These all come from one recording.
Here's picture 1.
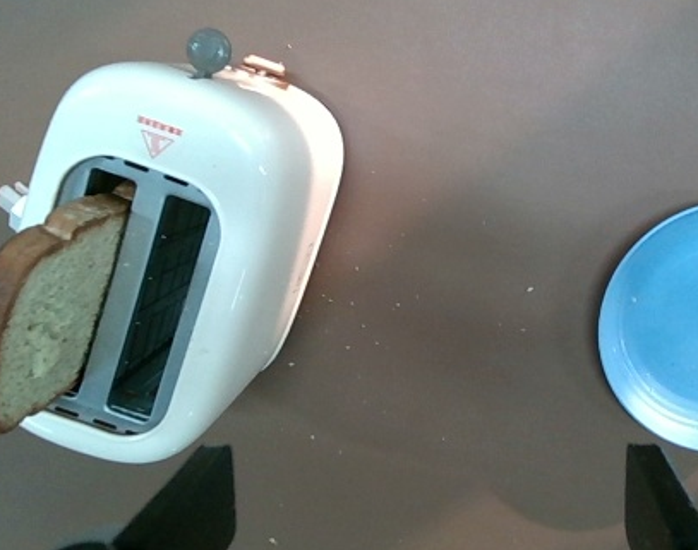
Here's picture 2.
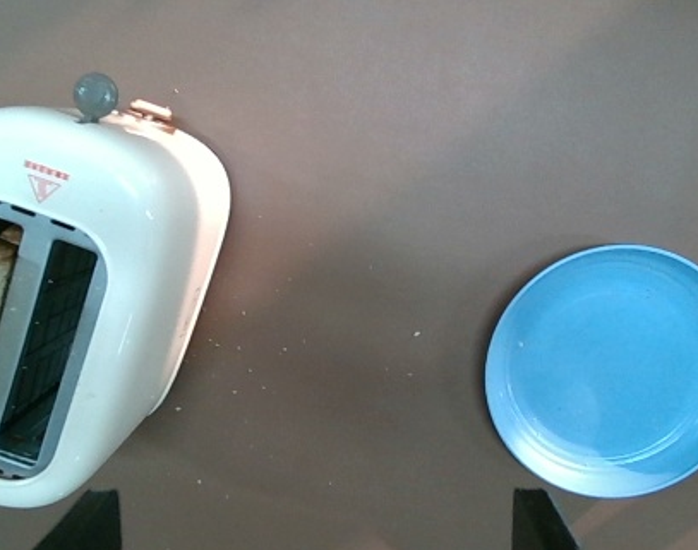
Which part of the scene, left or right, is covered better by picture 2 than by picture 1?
Right.

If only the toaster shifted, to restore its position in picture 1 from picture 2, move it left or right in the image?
Right.

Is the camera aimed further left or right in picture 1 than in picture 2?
Left.

